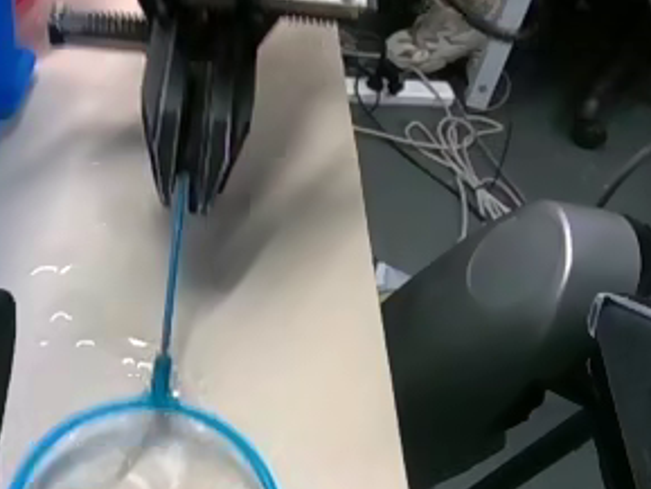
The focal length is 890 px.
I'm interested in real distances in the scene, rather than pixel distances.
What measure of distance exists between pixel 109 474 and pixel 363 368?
3.31 inches

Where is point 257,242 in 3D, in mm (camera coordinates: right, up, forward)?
(-24, 1, 307)

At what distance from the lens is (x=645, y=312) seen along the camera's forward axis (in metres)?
0.09

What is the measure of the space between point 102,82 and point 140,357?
0.14m

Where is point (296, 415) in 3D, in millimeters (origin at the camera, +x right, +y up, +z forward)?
(-9, -50, 256)

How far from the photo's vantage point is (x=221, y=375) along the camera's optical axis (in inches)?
10.35

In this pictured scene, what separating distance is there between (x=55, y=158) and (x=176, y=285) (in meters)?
0.07

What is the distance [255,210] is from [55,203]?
0.228 ft

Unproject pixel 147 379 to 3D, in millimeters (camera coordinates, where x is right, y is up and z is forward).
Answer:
(-52, -39, 255)

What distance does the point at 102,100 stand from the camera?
0.35 meters

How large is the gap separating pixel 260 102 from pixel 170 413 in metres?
0.16

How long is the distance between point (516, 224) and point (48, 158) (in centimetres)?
24.0

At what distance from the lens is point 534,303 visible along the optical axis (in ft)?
1.41

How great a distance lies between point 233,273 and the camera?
11.57 inches

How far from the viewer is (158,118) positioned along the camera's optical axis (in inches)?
11.20

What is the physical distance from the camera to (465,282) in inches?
18.20

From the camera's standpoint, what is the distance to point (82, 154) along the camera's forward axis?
32.1 cm

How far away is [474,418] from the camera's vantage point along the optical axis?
18.87 inches
